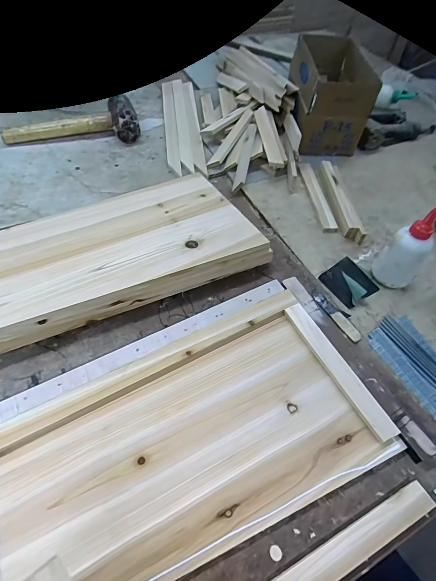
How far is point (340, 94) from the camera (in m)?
0.73
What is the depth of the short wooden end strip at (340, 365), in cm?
44.6
